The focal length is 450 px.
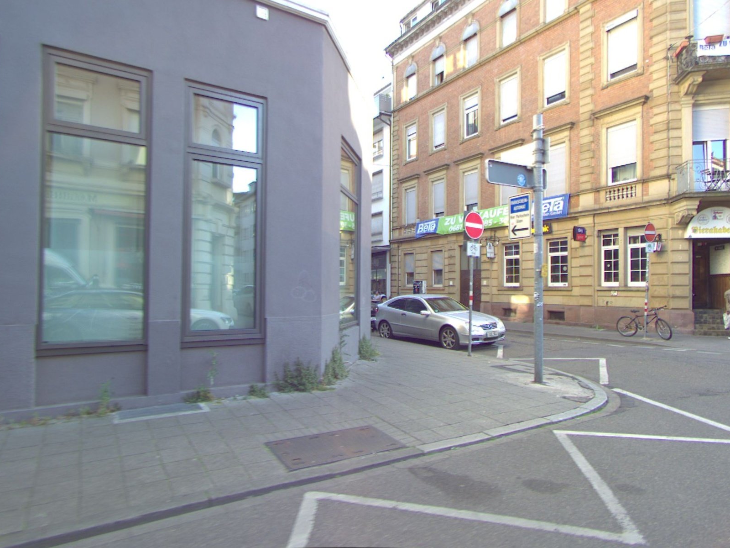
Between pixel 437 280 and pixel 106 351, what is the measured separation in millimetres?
22115

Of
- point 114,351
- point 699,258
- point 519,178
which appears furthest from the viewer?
point 699,258

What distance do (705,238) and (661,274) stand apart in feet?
6.42

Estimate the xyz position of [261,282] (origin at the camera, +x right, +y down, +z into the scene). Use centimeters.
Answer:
(-139, 11, 600)

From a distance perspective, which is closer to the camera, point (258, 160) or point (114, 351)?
point (114, 351)

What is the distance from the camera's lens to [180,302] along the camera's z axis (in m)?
5.43

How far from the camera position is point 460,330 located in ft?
38.5

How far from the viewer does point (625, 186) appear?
1697cm

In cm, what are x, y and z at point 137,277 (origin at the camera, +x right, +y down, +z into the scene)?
(-281, 4, 544)

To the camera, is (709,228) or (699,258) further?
(699,258)

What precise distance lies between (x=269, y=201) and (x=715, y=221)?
631 inches

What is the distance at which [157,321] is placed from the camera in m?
5.24

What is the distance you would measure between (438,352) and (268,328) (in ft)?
16.6

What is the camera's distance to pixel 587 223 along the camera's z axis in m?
18.2

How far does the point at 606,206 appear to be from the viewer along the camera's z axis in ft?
56.9

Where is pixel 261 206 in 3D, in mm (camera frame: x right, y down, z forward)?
(-1400, -871, 6007)

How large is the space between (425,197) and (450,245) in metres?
3.61

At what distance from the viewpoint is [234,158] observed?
591 cm

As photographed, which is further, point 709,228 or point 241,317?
point 709,228

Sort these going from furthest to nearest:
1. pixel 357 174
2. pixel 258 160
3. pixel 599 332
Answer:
pixel 599 332
pixel 357 174
pixel 258 160

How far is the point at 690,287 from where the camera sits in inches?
678

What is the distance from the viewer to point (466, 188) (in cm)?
2429

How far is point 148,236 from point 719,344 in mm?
14867
